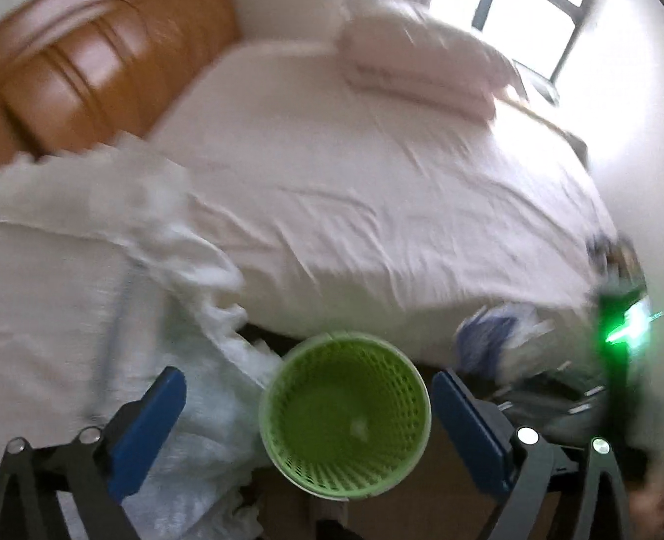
How far back from the lens is the spot at <421, 468>? -> 82.4 cm
How far away from the viewer does the spot at <363, 34> sit? -> 79.4 cm
Need depth of the spot at <177, 224> from the camera. -> 24.0 cm
Camera distance of the spot at <402, 126>? -> 89.8 cm
